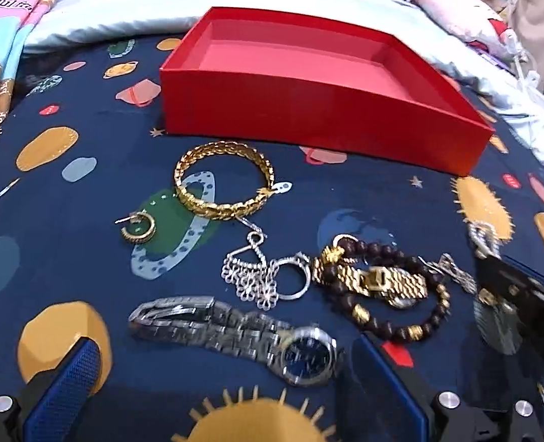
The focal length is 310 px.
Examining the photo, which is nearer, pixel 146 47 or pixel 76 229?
pixel 76 229

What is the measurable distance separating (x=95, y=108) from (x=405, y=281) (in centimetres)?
26.1

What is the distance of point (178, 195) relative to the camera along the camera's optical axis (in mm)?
162

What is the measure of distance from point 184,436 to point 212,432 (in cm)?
1.1

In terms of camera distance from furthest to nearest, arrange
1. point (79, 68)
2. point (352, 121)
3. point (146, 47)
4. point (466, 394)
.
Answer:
point (146, 47) > point (79, 68) > point (352, 121) > point (466, 394)

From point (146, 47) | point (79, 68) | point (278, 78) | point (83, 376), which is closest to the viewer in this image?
point (83, 376)

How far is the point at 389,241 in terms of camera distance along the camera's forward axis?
0.168 meters

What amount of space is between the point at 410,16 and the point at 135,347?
1.090m

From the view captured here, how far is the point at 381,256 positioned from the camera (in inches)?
6.04

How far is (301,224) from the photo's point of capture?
16.6cm

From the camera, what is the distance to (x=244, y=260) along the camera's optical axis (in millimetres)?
146

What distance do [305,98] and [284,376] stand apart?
15.2cm

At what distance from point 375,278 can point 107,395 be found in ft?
0.414

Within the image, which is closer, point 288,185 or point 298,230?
point 298,230

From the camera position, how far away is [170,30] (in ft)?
1.115

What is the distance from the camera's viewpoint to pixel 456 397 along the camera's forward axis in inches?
2.62

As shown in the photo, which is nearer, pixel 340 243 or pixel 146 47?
pixel 340 243

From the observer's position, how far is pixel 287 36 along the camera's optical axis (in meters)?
0.348

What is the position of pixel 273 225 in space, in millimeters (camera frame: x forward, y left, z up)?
(162, -1, -2)

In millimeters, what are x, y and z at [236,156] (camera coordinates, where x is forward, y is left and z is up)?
(192, 22, 41)

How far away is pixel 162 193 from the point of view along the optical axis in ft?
0.541

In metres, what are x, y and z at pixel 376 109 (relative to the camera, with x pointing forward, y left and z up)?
(0.182, -0.068, 0.071)

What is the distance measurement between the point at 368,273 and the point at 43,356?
0.504 feet
